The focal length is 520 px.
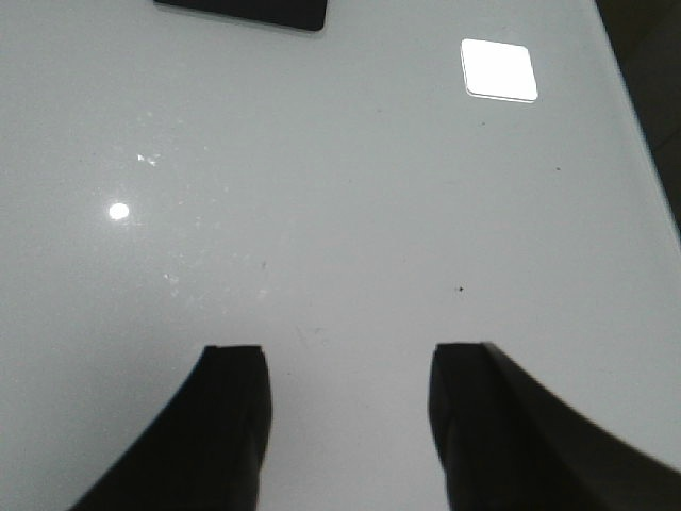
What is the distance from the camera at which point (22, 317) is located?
339 mm

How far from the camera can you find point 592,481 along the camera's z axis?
68mm

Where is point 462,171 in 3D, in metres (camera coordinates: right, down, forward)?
(0.108, -0.062, 0.453)

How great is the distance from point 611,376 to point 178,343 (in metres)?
0.308

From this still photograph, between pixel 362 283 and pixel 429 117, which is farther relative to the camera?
pixel 429 117

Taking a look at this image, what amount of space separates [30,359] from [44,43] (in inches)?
10.86

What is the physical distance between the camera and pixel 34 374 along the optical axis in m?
0.324

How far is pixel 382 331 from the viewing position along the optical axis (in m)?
0.373

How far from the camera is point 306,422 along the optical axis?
1.101 feet

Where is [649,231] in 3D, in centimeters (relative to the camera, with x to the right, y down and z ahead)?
(26.9, -1.0, 45.5)

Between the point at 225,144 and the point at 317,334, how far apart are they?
0.577 ft

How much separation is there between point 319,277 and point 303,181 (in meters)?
0.085

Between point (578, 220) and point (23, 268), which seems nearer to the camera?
point (23, 268)

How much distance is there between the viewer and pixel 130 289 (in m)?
0.358

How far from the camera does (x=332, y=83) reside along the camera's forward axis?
479mm

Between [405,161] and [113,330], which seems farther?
[405,161]

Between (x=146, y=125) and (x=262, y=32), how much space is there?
150mm

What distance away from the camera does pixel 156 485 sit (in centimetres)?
7.4

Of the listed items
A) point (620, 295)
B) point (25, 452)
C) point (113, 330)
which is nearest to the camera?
point (25, 452)

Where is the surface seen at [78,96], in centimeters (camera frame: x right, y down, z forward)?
(-20.9, -11.9, 42.7)

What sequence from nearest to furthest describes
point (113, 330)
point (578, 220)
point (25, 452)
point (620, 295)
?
point (25, 452), point (113, 330), point (620, 295), point (578, 220)

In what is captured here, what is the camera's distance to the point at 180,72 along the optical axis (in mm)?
456

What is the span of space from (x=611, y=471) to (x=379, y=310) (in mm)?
310
